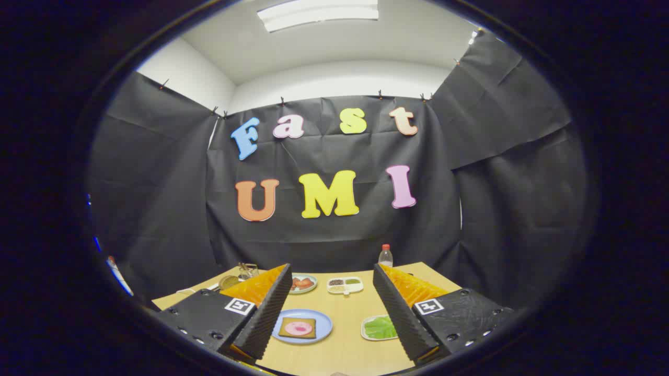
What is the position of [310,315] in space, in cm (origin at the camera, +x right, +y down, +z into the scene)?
(-9.4, 46.3, 39.0)

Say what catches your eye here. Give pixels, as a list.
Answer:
- tabletop [345, 350]

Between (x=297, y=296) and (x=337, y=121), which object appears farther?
(x=337, y=121)

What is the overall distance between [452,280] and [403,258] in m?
0.480

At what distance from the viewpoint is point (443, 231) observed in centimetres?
93.7

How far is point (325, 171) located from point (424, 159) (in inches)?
27.22

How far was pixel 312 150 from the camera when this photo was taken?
109.9cm

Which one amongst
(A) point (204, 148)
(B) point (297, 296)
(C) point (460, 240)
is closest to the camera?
(B) point (297, 296)

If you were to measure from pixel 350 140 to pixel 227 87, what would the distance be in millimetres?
2115

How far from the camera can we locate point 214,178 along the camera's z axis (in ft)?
3.260

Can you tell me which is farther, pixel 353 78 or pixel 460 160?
pixel 353 78

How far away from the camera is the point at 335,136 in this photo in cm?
111.9

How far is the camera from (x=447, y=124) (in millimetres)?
940

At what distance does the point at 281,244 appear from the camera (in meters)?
0.966

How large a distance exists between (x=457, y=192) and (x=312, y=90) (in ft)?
5.444

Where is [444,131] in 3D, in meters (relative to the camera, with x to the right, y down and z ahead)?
(0.780, -0.511, 0.992)

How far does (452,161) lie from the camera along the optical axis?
0.954 metres

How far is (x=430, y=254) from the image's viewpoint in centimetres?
94.7
